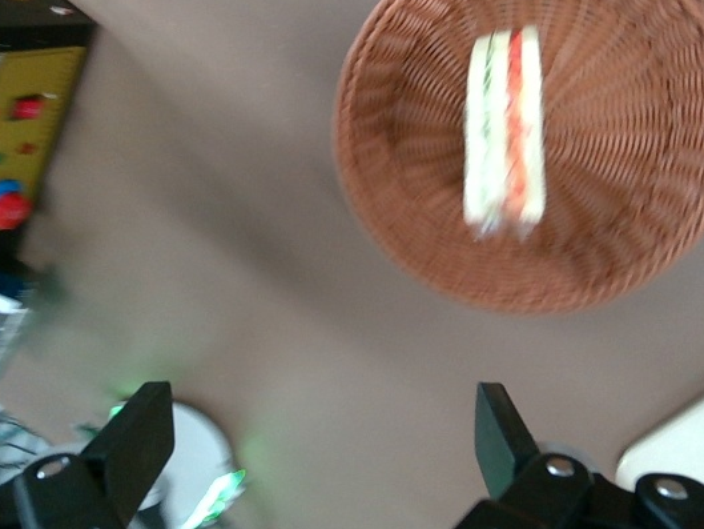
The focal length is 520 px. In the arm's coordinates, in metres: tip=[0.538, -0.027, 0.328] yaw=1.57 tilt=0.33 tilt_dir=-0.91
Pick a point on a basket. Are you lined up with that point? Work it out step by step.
Basket: pixel (646, 69)
Going straight down, the gripper lands at: (445, 157)
Gap right in the picture ≈ 0.148 m
Gap up in the picture ≈ 0.075 m
Picture right, in the arm's axes = (cos(yaw), sin(yaw)) = (cos(1.57), sin(1.57)) = (0.001, 1.000)
Picture up, in the arm's axes = (-sin(yaw), cos(yaw)) = (-1.000, 0.001)
Move = gap right × picture right + gap up × picture up = 0.148 × (0.001, 1.000) + 0.075 × (-1.000, 0.001) = (-0.075, 0.148) m
Target = tip + move = (0.538, -0.027) + (-0.075, 0.148) = (0.463, 0.121) m
Length of the move = √((-0.075)² + 0.148²) = 0.166 m
Lined up (within 0.02 m)? 0.166 ≥ 0.02, so no
